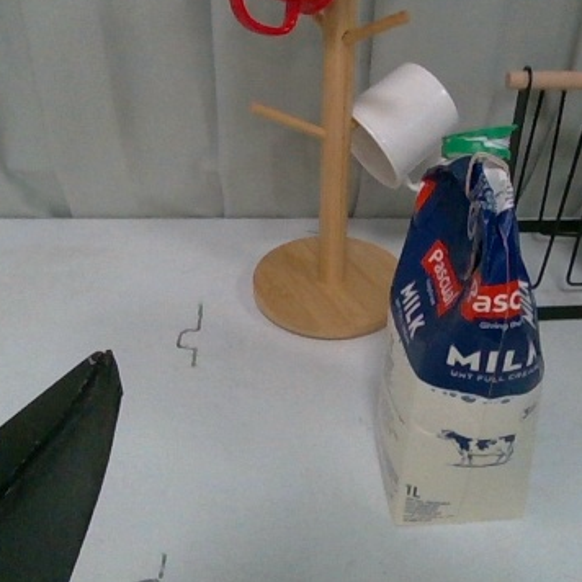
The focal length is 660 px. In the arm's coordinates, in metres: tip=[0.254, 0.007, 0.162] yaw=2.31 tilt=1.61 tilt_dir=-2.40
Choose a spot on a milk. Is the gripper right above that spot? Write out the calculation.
Milk: at (465, 360)
Where the gripper would land: below the picture
Offset right in the picture ≈ 0.059 m
Offset up in the picture ≈ 0.141 m
Picture right, in the arm's axes = (cos(yaw), sin(yaw)) = (cos(2.31), sin(2.31)) = (-0.674, 0.739)
Picture up, in the arm's axes = (-sin(yaw), cos(yaw)) = (-0.739, -0.674)
Move = offset right × picture right + offset up × picture up = 0.059 × (-0.674, 0.739) + 0.141 × (-0.739, -0.674) = (-0.144, -0.051) m
Goal = tip + move = (0.254, 0.007) + (-0.144, -0.051) = (0.110, -0.044) m
Length of the move = √((-0.144)² + (-0.051)²) = 0.153 m
Lined up (within 0.02 m)? 0.153 ≥ 0.02, so no
